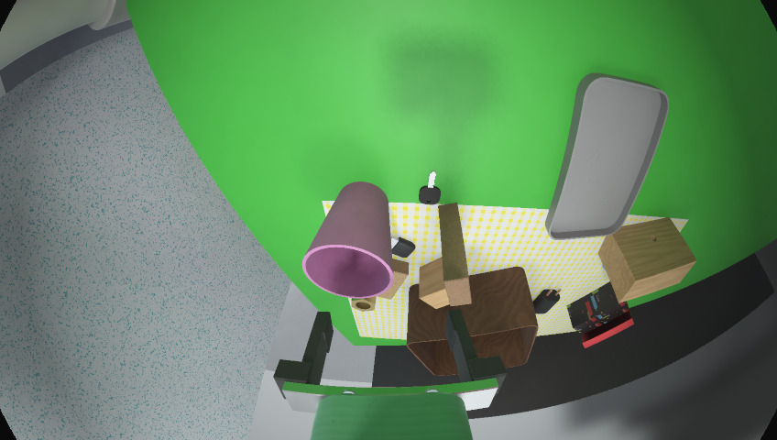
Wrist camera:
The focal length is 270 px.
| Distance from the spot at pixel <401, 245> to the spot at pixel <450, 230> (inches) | 3 in |
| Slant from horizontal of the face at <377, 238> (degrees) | 83° |
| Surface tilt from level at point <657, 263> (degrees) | 90° |
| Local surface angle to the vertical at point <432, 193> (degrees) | 90° |
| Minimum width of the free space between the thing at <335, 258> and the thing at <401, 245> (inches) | 1 in |
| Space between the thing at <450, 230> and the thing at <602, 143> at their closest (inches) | 4 in |
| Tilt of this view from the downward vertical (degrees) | 44° |
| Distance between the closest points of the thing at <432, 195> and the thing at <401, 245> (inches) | 2 in |
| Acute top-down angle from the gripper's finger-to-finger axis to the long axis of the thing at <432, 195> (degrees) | 87° |
